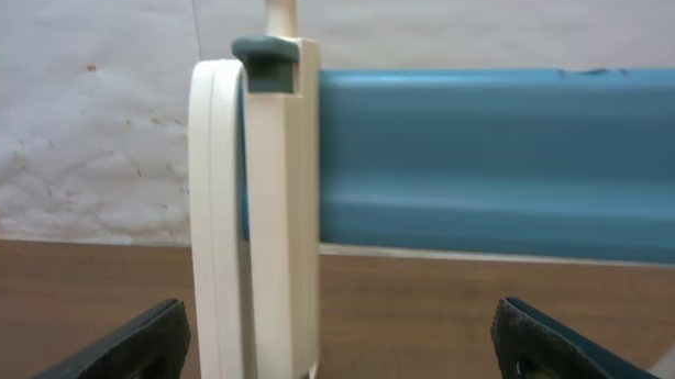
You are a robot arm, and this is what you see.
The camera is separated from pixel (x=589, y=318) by 37.6 centimeters.
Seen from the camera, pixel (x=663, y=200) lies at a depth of 12.4 centimeters.
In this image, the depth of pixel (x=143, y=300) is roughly 42.6 centimeters.
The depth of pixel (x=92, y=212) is 53.1 centimeters.
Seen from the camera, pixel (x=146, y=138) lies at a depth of 47.9 centimeters.
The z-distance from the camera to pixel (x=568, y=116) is 12.7 centimeters.
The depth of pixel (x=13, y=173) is 52.2 centimeters.
